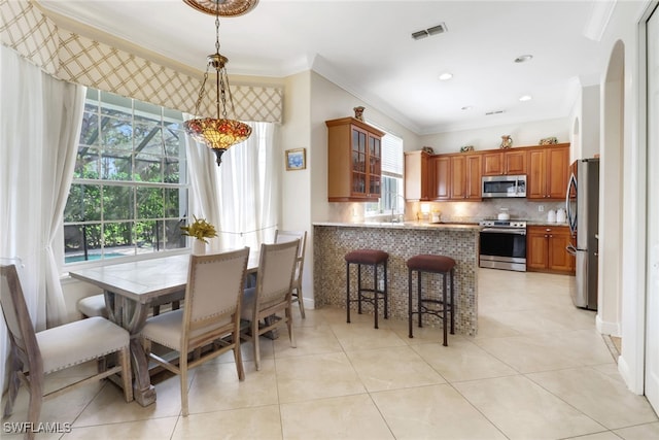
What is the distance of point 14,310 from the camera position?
1604 mm

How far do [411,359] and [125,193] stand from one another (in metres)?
3.07

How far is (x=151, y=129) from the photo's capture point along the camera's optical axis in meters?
3.25

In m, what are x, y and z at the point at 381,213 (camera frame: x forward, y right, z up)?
(5.55, 0.93, 0.11)

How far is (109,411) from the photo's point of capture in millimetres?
1920

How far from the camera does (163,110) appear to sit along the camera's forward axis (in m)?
3.32

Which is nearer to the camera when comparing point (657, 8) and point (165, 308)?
point (657, 8)

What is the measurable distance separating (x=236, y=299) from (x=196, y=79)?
103 inches

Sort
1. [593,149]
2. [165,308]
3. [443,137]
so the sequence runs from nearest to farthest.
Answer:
[165,308]
[593,149]
[443,137]

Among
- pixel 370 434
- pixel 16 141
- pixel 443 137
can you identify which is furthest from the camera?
pixel 443 137

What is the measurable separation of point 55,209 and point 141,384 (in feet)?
5.03

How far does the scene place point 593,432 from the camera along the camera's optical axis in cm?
170

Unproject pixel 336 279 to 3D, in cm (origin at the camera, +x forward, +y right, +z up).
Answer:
(385, 8, -74)

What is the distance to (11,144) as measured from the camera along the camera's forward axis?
2.11m

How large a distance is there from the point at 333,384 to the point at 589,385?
1765 millimetres

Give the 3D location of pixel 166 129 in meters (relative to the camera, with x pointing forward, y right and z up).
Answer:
(3.37, -1.77, 0.99)

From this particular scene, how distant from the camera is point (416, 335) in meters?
2.99

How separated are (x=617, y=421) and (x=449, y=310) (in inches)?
57.3

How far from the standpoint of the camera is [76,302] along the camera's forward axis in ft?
8.65

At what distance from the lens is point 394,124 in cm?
585

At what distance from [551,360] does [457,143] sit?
5.20 m

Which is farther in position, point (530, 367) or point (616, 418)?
point (530, 367)
